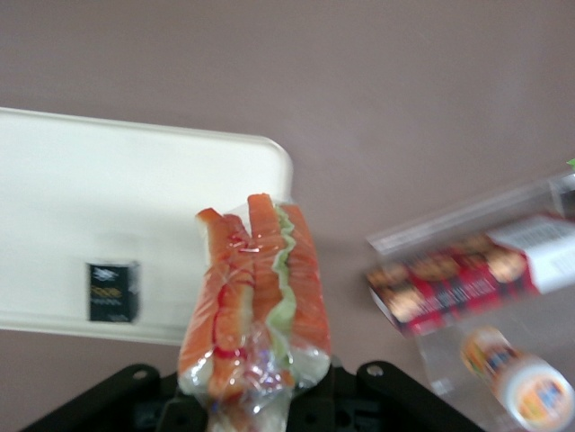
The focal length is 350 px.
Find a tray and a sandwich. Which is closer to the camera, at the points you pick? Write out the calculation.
Tray: at (109, 198), depth: about 42.3 cm
Sandwich: at (256, 305), depth: about 11.0 cm
Depths: 11.0 < 42.3
Closer to the camera: sandwich
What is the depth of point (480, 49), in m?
0.424
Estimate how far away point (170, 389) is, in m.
0.099
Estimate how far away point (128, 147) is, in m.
0.417
